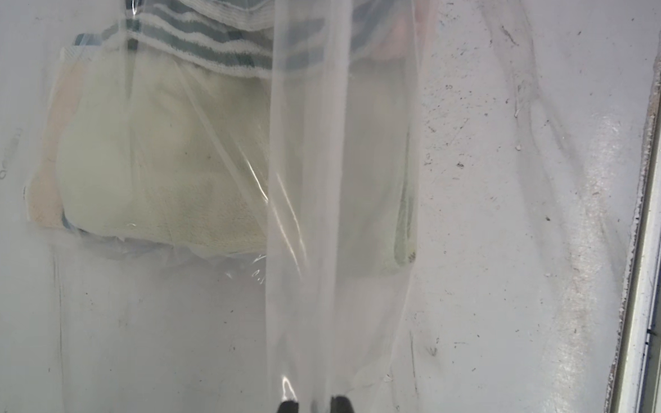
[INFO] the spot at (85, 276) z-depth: 32.8 centimeters
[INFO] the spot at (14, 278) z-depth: 34.0 centimeters
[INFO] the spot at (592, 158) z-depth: 28.5 centimeters
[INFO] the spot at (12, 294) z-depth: 33.8 centimeters
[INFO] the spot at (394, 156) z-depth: 30.1 centimeters
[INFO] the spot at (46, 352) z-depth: 32.2 centimeters
